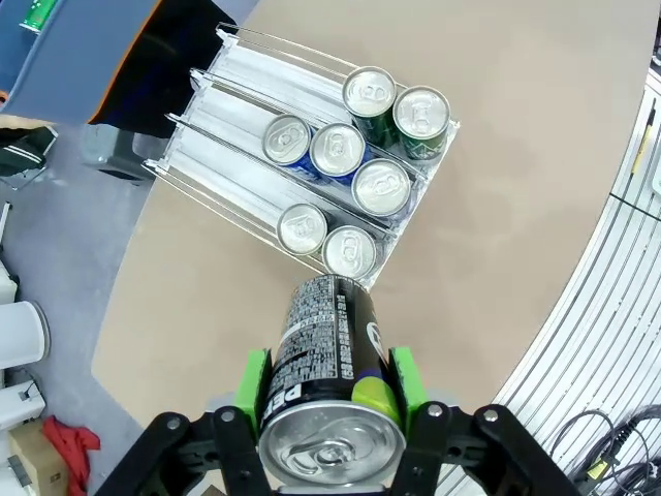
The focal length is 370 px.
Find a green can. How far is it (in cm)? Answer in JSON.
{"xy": [370, 88], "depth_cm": 32.4}
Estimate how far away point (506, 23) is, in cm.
41.3
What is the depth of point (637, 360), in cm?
49.1
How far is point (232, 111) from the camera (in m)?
0.506
